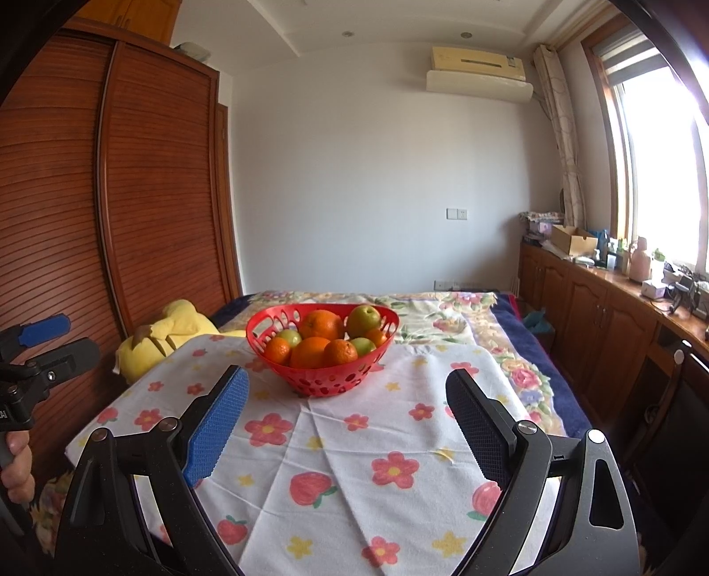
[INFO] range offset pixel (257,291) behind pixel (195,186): 1.4 m.
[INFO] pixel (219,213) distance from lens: 1.3 m.
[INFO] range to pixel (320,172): 2.1 m.
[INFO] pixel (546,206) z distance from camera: 1.8 m.
